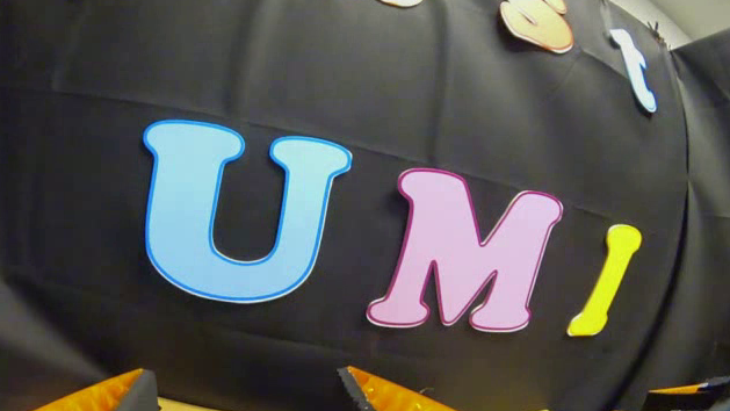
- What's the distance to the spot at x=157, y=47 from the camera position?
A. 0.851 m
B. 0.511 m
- B. 0.511 m
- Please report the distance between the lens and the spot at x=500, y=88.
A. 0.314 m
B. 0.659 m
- B. 0.659 m
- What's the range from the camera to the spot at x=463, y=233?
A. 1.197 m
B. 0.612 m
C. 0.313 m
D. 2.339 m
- B. 0.612 m
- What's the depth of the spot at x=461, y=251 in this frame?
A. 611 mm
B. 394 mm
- A. 611 mm
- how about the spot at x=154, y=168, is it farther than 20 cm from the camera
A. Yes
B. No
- A. Yes
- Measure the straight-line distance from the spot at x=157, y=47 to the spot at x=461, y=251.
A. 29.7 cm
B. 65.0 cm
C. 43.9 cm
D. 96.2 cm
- B. 65.0 cm
